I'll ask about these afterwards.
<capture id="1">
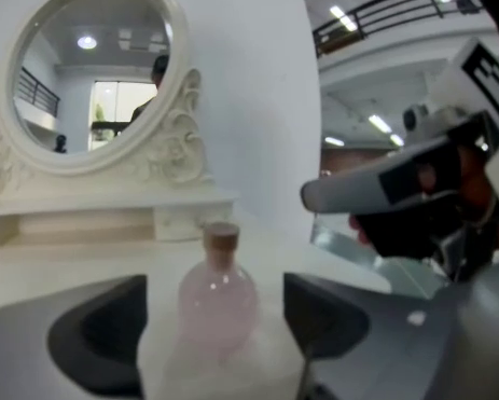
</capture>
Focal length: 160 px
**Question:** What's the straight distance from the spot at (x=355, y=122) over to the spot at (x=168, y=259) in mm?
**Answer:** 4643mm

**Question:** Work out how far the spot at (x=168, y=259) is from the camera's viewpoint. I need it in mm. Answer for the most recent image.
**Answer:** 233mm

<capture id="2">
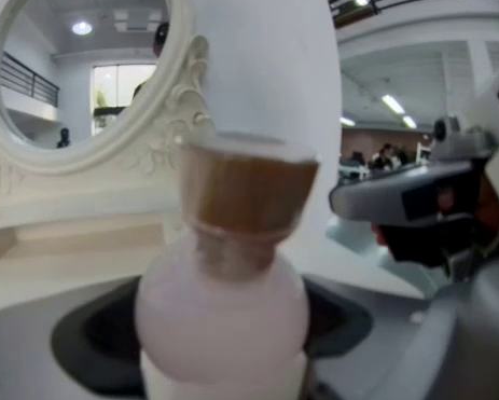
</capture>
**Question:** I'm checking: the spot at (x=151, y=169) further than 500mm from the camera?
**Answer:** Nope

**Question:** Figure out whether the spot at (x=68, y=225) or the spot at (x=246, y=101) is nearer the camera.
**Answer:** The spot at (x=68, y=225)

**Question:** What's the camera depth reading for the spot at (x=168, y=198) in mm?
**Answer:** 218mm

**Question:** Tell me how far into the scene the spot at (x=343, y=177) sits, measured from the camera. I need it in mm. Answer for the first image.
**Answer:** 95mm

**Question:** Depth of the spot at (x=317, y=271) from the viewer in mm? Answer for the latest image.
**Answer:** 232mm

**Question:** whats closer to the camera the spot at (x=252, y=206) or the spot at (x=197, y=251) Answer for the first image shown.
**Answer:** The spot at (x=197, y=251)

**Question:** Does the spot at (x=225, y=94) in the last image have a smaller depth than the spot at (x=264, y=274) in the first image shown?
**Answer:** Nope

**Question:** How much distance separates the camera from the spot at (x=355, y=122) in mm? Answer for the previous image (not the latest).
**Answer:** 3457mm

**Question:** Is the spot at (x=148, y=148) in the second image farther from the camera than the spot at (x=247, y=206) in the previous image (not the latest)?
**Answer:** Nope

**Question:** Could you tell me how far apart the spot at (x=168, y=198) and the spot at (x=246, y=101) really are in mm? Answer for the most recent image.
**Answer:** 322mm

